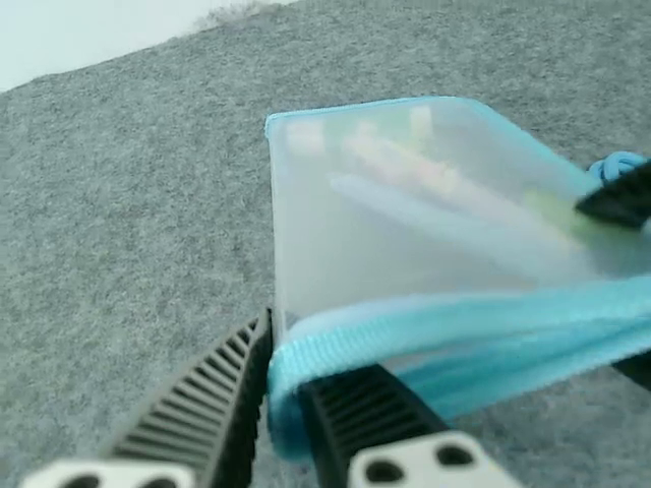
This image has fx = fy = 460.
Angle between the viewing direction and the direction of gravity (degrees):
35
